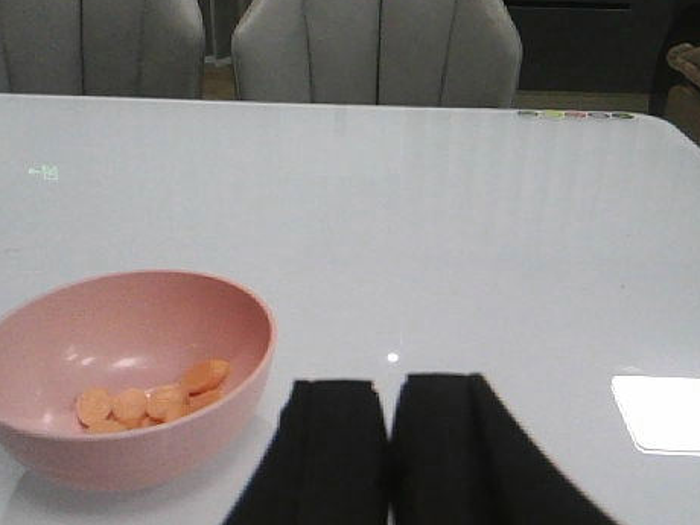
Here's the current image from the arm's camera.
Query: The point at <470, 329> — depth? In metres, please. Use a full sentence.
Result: The point at <470, 329> sits 0.475 metres from the camera.
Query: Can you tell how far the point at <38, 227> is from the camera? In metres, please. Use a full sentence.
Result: From the lens, the point at <38, 227> is about 0.591 metres away.
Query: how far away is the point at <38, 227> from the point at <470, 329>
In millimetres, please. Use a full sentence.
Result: The point at <470, 329> and the point at <38, 227> sit about 345 millimetres from each other.
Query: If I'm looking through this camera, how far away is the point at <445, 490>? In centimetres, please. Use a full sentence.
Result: In this image, the depth of the point at <445, 490> is roughly 9.1 centimetres.
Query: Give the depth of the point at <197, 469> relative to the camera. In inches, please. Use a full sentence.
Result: The estimated depth of the point at <197, 469> from the camera is 14.3 inches.
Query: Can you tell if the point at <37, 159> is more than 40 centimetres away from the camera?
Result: Yes
